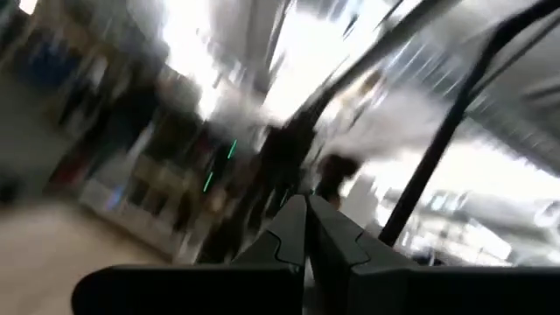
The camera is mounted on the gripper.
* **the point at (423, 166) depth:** 76 cm
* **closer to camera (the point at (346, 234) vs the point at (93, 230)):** The point at (346, 234)
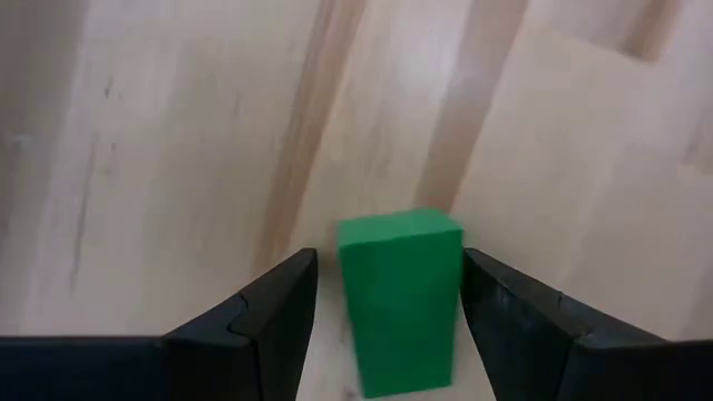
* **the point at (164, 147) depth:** 10 cm
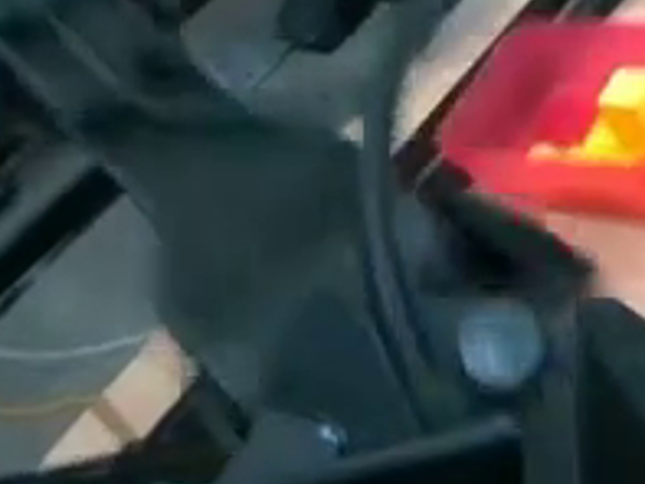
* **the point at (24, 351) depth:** 281 cm
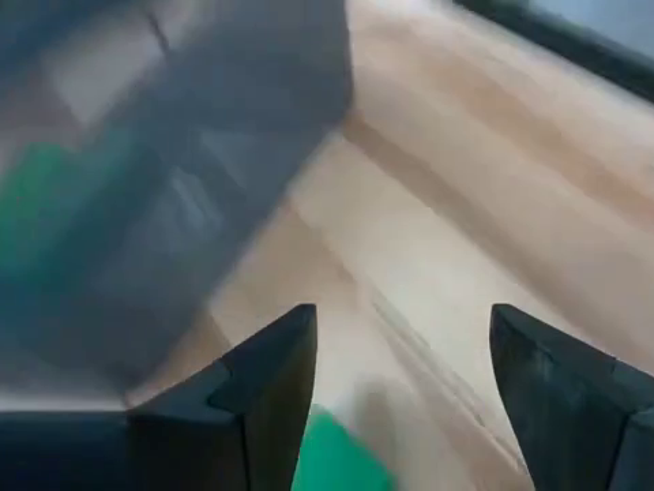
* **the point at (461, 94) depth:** 20 cm
